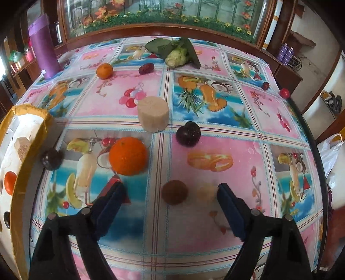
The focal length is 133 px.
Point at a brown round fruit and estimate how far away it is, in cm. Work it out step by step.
Location: (174, 192)
Edges: (166, 182), (182, 202)
Size in the image = √((182 - 166)² + (202 - 182)²) = 26 px
Actual size ≈ 2.4 cm
Distance = focal length × actual size / size in the image = 133 × 2.4 / 26 = 12.3 cm
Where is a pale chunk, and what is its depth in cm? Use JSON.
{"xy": [206, 193], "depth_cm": 12.1}
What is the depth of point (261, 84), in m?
0.254
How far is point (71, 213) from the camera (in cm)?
9.5
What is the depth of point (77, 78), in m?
0.207
